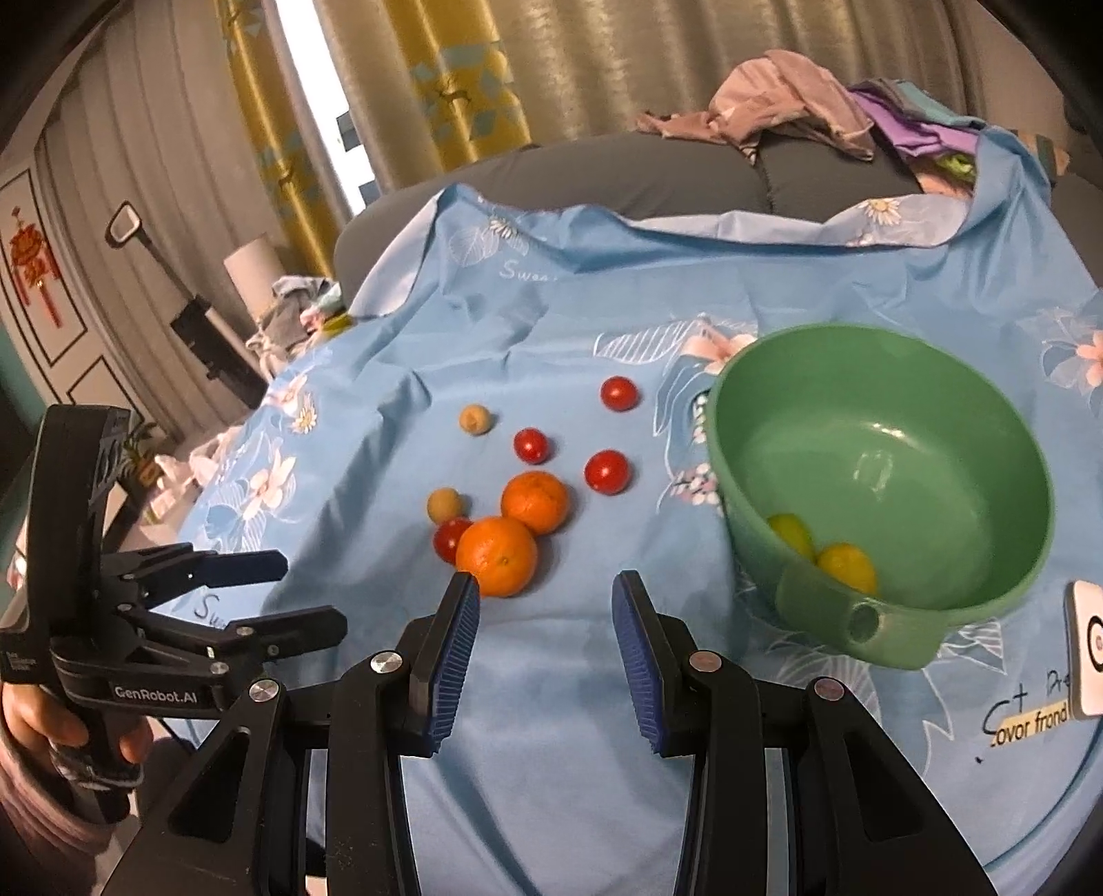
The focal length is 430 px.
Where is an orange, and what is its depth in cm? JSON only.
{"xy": [496, 548], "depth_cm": 22.0}
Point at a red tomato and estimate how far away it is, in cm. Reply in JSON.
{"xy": [606, 471], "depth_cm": 26.5}
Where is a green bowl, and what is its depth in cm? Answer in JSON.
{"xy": [867, 433], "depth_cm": 22.9}
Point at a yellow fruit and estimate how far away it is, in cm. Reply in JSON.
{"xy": [844, 561], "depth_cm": 16.1}
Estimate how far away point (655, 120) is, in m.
0.479
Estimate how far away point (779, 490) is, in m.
0.231
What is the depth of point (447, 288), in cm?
57.1
